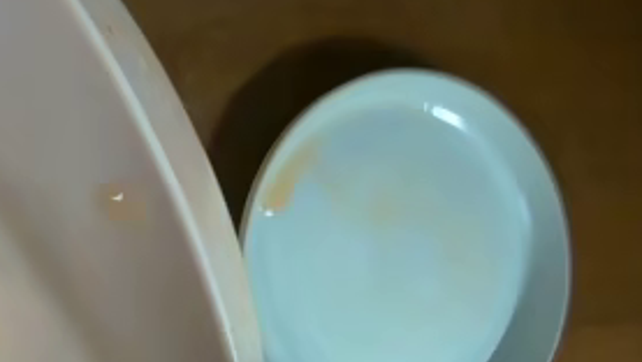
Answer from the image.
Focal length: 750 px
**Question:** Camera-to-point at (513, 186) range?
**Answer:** 42.2 cm

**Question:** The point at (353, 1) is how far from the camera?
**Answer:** 38.7 cm

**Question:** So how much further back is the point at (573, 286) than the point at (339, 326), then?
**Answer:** 7.9 cm

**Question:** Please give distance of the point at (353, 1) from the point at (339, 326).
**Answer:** 16.3 cm

